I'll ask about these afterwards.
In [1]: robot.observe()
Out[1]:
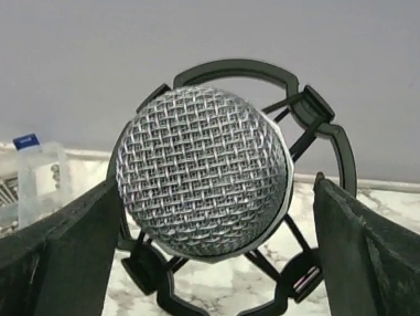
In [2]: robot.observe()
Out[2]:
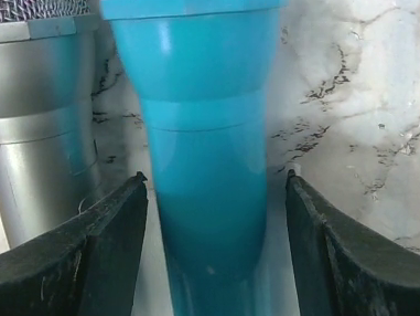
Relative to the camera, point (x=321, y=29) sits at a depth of 133 millimetres.
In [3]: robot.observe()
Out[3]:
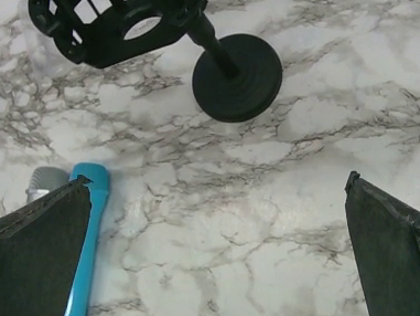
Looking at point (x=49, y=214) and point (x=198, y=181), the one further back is point (x=198, y=181).
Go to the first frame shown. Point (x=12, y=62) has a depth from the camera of 408 millimetres.
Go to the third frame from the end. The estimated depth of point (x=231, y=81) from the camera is 369 millimetres.
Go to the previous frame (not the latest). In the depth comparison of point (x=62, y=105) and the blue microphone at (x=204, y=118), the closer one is the blue microphone at (x=204, y=118).
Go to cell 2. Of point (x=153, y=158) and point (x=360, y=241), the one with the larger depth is point (x=153, y=158).
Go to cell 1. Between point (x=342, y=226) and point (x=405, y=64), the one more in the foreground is point (x=342, y=226).
